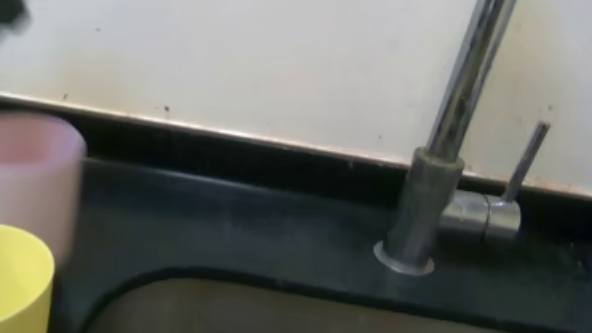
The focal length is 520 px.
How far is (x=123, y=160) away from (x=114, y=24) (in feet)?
0.407

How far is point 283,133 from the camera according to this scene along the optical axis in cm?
49.2

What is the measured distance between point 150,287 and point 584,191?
0.403 metres

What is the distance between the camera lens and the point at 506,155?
19.87 inches

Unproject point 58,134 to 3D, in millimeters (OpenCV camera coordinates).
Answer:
(-159, -22, 331)

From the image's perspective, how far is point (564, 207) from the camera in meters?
0.502

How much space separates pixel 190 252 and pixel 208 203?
2.97 inches

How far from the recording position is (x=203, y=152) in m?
0.476

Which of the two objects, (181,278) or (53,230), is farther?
(181,278)

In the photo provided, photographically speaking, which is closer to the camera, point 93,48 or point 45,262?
point 45,262

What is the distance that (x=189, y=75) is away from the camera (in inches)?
18.38

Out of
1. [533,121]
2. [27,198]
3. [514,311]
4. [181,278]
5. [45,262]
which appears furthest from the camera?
[533,121]

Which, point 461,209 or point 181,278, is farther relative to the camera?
point 461,209

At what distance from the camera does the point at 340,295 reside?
14.61 inches

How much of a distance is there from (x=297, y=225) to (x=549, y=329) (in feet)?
0.628

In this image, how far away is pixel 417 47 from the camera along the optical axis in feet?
1.519

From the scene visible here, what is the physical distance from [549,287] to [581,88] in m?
0.171

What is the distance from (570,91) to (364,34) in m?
0.181

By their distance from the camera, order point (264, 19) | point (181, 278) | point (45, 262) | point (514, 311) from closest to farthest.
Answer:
point (45, 262)
point (181, 278)
point (514, 311)
point (264, 19)

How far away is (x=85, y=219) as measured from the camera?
1.276 ft

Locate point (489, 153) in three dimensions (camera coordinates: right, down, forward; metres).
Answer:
(0.171, -0.011, 0.504)

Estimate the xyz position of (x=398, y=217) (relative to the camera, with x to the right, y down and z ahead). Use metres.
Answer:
(0.075, 0.039, 0.409)

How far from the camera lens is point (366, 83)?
1.559 ft
